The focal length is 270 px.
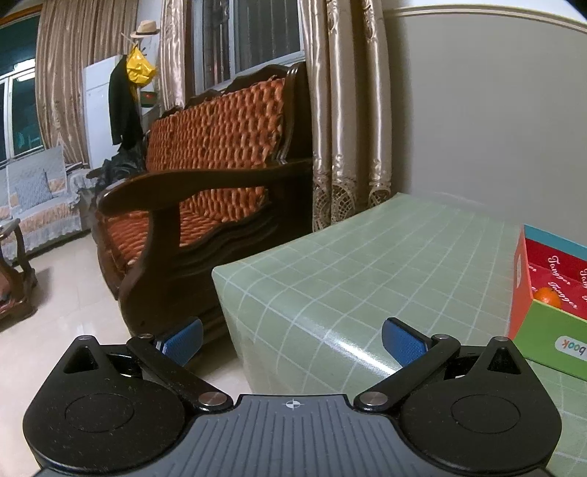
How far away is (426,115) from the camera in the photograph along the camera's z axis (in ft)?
1.95

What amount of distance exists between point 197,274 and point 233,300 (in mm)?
355

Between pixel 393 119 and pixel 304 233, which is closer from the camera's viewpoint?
pixel 393 119

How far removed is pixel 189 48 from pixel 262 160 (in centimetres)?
140.5

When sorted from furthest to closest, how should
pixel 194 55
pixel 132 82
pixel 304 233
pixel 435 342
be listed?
pixel 132 82 > pixel 194 55 > pixel 304 233 > pixel 435 342

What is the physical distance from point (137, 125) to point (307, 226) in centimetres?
176.9

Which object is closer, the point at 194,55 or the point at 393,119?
the point at 393,119

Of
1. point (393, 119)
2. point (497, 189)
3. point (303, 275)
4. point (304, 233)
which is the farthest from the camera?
point (304, 233)

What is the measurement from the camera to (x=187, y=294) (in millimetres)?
621

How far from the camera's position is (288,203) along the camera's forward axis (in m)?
0.80

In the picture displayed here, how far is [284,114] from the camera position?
753 mm

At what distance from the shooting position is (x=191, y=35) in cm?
136.5

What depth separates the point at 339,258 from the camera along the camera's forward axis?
353 mm

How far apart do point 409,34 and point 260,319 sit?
2.583ft

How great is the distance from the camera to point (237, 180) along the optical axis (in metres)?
0.62

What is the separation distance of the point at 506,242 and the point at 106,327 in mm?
1324

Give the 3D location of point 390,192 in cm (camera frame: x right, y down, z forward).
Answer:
(26.3, -16.5, 70.1)

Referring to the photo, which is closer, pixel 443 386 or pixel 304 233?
pixel 443 386

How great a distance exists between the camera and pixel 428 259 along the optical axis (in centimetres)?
34.3

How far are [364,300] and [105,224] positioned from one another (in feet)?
3.54

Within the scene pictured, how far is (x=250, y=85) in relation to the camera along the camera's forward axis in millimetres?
892

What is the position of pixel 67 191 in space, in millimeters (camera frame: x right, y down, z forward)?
(-1903, -524, 1700)

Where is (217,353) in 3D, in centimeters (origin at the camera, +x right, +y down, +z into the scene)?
(-21.7, 28.6, 73.7)
